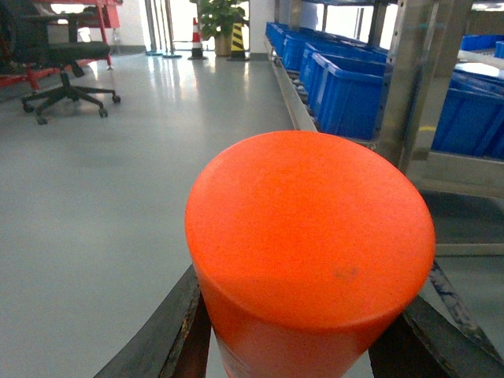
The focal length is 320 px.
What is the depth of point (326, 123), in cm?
83.8
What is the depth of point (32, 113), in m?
2.187
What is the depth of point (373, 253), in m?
0.061
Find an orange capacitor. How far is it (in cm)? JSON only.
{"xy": [309, 260], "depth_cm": 5.9}
